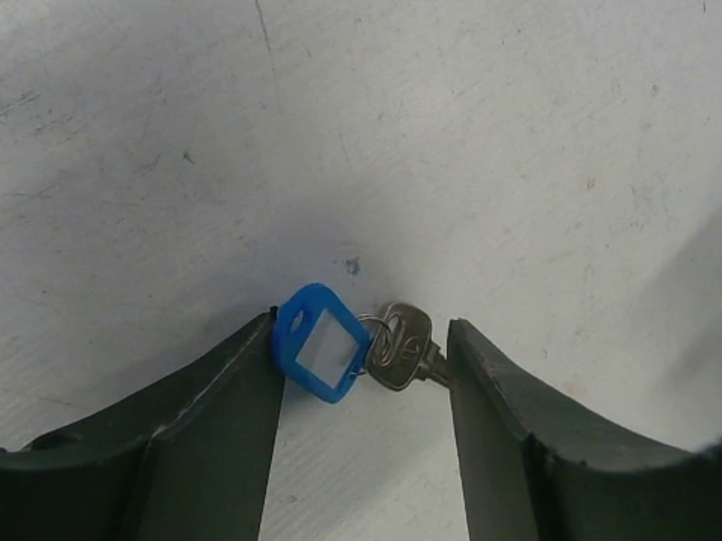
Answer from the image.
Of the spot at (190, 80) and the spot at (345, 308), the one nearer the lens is the spot at (190, 80).
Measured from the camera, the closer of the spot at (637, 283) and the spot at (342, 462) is the spot at (342, 462).
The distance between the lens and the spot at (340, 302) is 15.6 cm.
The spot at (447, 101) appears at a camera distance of 16.7 cm.
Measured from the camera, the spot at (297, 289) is 15.8 cm away.
